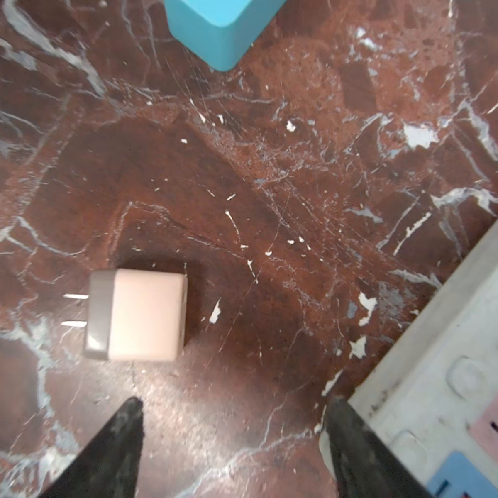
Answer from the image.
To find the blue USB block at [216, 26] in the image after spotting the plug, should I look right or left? right
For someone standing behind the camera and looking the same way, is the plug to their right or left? left
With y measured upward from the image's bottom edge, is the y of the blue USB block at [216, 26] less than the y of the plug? no
